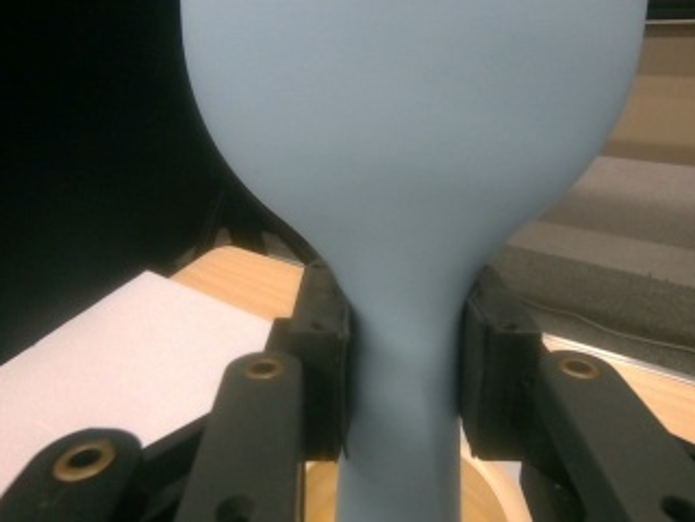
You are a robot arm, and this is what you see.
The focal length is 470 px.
How far do you reckon the point at column 194, row 396 is from the point at column 494, row 331? Use cm. -> 32.6 cm
Measure how far the brush @ column 415, row 164 and the point at column 318, row 281 are from each other. Use cm. -> 3.5 cm
Can you see whether the point at column 591, row 403 or the point at column 437, row 396 is farther from the camera? -> the point at column 437, row 396
how about the brush @ column 415, row 164, is it farther than 9 cm from the camera
(Y/N) -> N
Identify whichever of the point at column 318, row 281 and the point at column 378, row 31 lies farther from the camera. -> the point at column 318, row 281
Give an estimate of the distance between the point at column 437, row 396 and the point at column 378, row 31. Use cm. -> 6.2 cm
What's farther from the viewpoint: the point at column 494, row 331 or the point at column 641, row 314? -> the point at column 641, row 314
